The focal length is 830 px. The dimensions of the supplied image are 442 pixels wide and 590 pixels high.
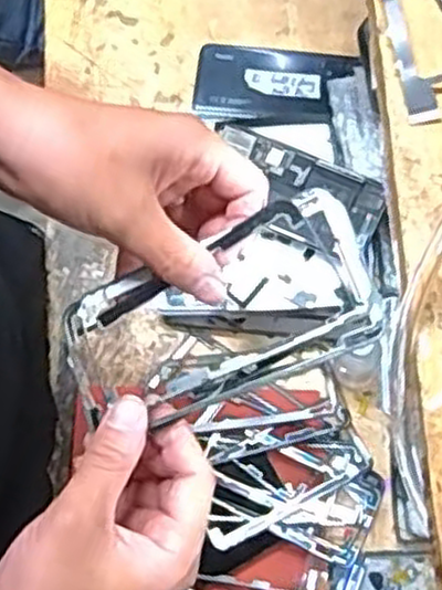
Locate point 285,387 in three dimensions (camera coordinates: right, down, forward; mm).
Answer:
(55, 77, 696)

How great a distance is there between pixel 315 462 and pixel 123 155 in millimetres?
361

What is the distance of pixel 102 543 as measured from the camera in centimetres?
36.9

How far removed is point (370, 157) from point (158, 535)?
41.0cm

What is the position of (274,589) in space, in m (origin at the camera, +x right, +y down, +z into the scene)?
(0.041, 0.225, 0.634)

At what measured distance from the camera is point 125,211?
0.38m

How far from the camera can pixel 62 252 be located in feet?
2.42

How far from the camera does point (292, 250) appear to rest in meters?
0.68

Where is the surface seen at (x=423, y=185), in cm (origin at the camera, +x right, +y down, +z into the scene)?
(7.8, -4.2, 31.8)

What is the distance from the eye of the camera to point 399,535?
65.2 cm

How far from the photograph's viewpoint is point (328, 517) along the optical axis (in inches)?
25.45

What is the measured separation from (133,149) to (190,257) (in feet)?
0.19

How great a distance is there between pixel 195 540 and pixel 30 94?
21.7 cm

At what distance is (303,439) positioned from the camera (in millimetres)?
667

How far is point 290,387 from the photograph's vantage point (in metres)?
0.70

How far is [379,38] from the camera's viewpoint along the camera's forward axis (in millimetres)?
337

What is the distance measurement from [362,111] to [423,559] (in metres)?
0.37
